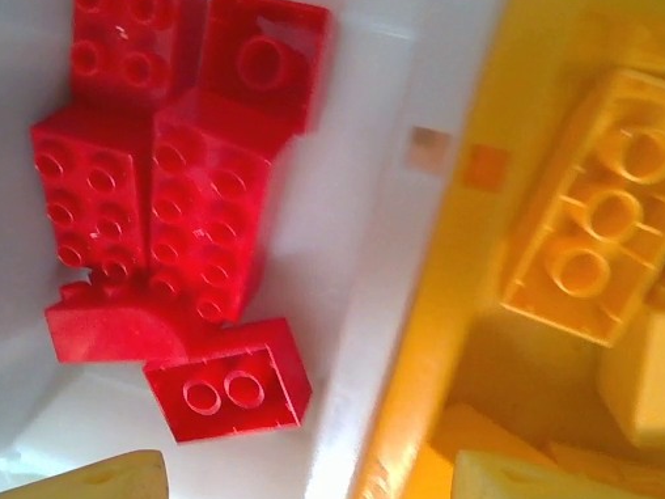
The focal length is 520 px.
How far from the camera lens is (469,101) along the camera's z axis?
8.4 cm

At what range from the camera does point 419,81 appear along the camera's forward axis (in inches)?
3.28

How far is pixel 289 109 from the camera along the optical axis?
14.7 centimetres

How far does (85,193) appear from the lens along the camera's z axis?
0.15 metres

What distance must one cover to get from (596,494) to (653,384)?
0.256 ft

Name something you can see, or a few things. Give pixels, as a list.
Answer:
- orange rectangular plastic bin (517, 39)

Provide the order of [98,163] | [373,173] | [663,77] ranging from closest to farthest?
1. [663,77]
2. [98,163]
3. [373,173]

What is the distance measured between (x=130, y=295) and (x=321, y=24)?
98 millimetres

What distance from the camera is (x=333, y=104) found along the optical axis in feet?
0.53

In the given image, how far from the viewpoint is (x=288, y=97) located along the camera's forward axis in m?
0.15

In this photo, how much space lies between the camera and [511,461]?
0.274 feet

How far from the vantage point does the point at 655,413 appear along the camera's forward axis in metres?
0.14

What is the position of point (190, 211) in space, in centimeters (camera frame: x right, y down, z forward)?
(-4.0, -1.1, 14.3)

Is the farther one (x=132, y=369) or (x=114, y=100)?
(x=132, y=369)

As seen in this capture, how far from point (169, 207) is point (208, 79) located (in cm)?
3.9

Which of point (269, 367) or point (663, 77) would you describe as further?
point (269, 367)

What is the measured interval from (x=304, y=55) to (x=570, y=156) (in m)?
0.07

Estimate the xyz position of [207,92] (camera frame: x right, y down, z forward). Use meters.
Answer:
(-0.036, -0.045, 0.149)
